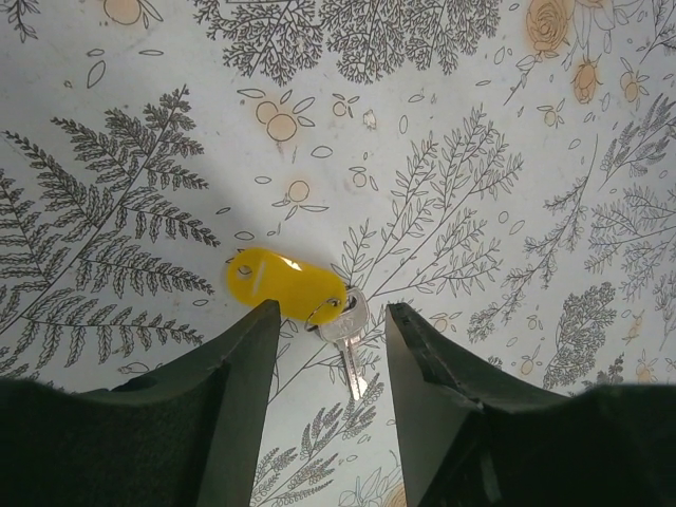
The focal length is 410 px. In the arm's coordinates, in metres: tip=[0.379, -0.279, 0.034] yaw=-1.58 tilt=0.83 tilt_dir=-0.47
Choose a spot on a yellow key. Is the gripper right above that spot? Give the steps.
Yellow key: at (311, 295)
Where the gripper would land: (313, 300)
Error right in the image ≈ -0.001 m
Error up in the image ≈ 0.002 m
Image right, in the arm's axes = (cos(yaw), sin(yaw)) = (cos(-1.58), sin(-1.58)) = (-0.009, -1.000)
Image up, in the arm's axes = (-sin(yaw), cos(yaw)) = (1.000, -0.009)
Move = error right · image right + error up · image up = -0.001 · (-0.009, -1.000) + 0.002 · (1.000, -0.009) = (0.002, 0.001) m
Goal = tip + move = (0.379, -0.279) + (0.002, 0.001) = (0.381, -0.278) m
Length of the move = √(0.002² + 0.001²) = 0.002 m
Lined up (within 0.02 m)? 0.002 < 0.02, so yes
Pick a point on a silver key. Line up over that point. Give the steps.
Silver key: at (343, 332)
Where the gripper would land: (313, 300)
Error right in the image ≈ 0.015 m
Error up in the image ≈ -0.016 m
Image right, in the arm's axes = (cos(yaw), sin(yaw)) = (cos(-1.58), sin(-1.58)) = (-0.009, -1.000)
Image up, in the arm's axes = (-sin(yaw), cos(yaw)) = (1.000, -0.009)
Move = error right · image right + error up · image up = 0.015 · (-0.009, -1.000) + (-0.016) · (1.000, -0.009) = (-0.016, -0.015) m
Goal = tip + move = (0.379, -0.279) + (-0.016, -0.015) = (0.363, -0.294) m
Length of the move = √((-0.016)² + (-0.015)²) = 0.022 m
Lined up before moving (within 0.02 m)? 0.022 ≥ 0.02, so no
